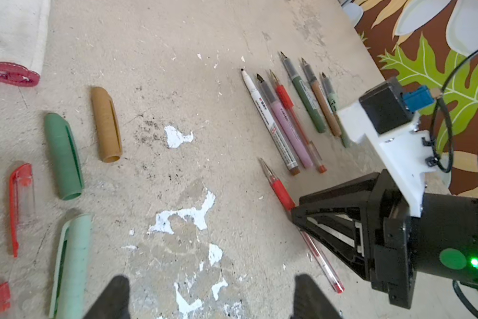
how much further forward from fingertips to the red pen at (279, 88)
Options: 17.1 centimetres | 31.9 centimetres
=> 31.9 centimetres
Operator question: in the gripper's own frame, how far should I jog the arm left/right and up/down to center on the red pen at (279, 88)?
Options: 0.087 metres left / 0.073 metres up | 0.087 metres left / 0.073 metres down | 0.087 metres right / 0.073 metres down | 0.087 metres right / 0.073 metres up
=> 0.087 metres right / 0.073 metres down
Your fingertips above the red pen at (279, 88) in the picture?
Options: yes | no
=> no
